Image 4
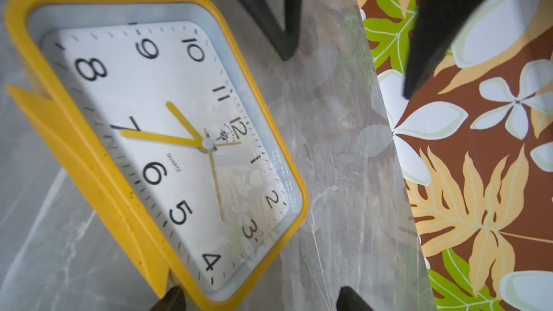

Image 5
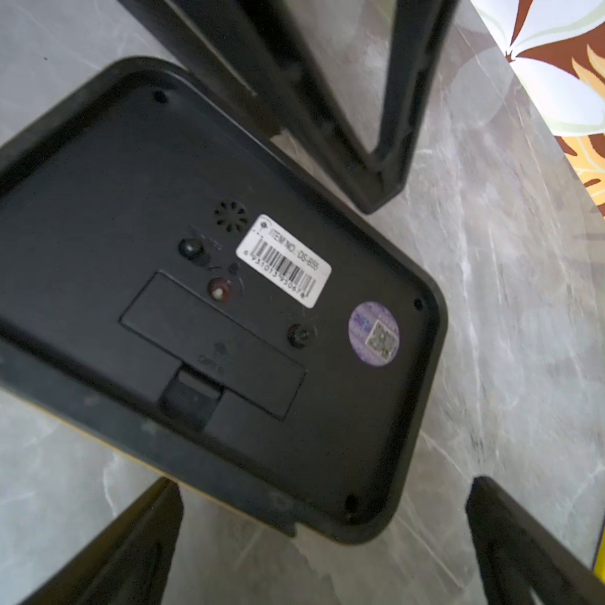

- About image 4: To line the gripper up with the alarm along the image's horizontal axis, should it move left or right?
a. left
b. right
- a
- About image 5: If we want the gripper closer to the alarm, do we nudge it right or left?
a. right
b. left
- b
